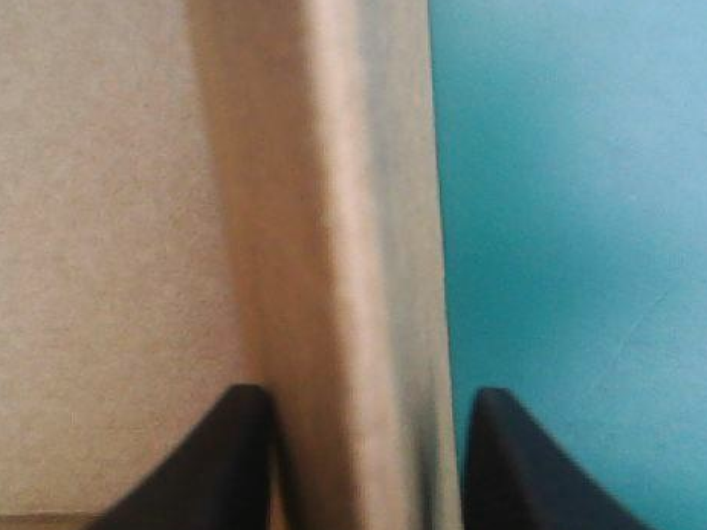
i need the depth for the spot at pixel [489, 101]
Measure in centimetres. 15.4 cm.
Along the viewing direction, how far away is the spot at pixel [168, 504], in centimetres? 8.4 cm.
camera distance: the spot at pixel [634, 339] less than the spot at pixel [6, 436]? Yes.
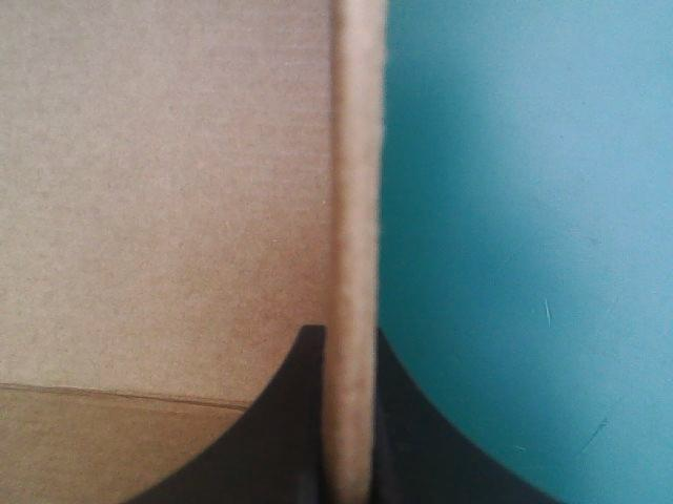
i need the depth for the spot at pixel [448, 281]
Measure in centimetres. 25.0 cm.
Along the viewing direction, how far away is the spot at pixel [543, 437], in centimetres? 23.8 cm.
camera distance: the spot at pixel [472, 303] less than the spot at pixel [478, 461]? No.
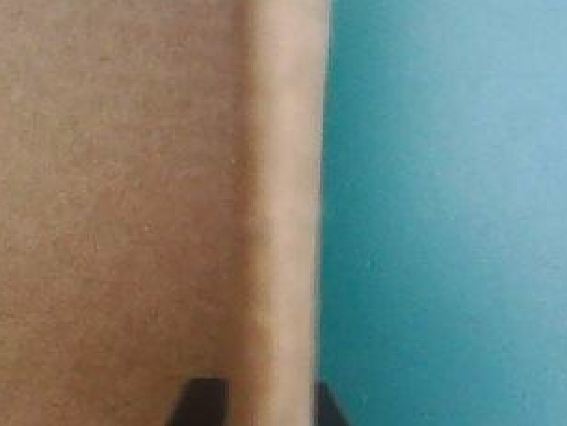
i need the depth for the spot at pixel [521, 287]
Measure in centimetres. 24.9 cm.
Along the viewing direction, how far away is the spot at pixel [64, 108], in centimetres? 16.4 cm.
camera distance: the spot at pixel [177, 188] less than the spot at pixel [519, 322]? Yes.
